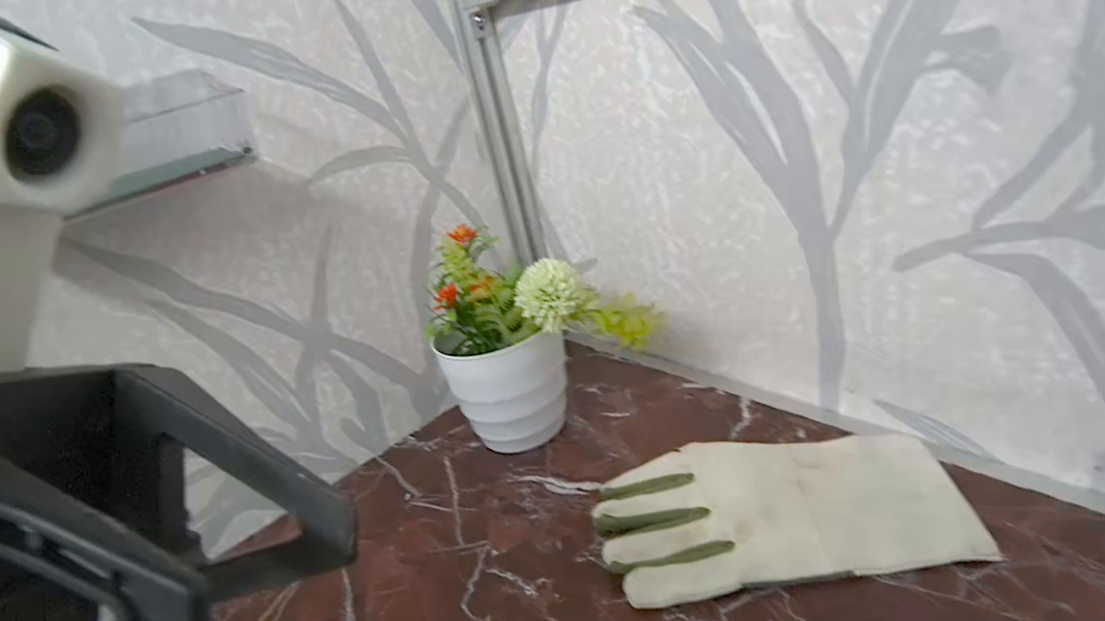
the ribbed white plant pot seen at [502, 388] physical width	10.8 cm
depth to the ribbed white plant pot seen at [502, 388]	65.3 cm
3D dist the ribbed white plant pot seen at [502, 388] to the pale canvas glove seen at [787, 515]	26.5 cm
